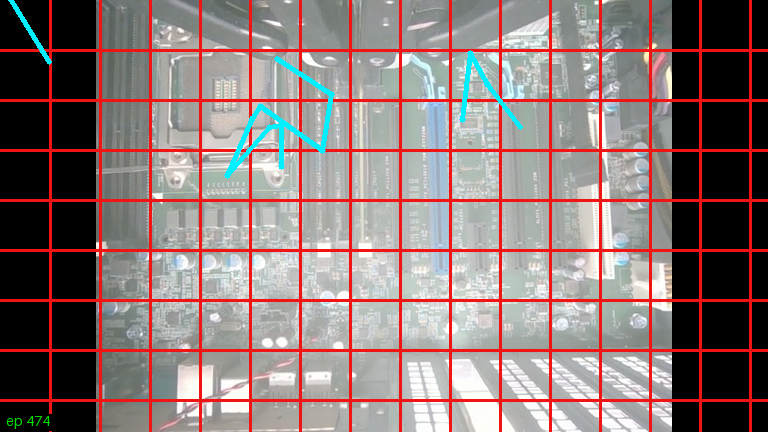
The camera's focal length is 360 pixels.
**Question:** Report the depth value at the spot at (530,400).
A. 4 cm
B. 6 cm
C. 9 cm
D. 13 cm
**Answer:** D

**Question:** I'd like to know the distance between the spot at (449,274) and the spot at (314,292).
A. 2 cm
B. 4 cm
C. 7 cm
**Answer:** C

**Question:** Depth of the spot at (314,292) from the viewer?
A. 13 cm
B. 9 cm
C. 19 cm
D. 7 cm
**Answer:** C

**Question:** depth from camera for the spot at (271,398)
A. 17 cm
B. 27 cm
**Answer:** A

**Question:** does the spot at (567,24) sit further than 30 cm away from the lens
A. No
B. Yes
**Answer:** A

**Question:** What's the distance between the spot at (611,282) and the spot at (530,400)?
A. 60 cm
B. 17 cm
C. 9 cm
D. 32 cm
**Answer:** C

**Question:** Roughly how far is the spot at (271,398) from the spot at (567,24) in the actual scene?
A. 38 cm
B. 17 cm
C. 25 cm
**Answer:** C

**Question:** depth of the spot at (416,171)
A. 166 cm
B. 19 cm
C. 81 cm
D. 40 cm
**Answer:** B

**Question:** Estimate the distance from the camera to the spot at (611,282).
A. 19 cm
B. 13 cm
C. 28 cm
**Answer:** A

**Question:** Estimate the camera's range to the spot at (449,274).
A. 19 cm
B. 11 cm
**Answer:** A

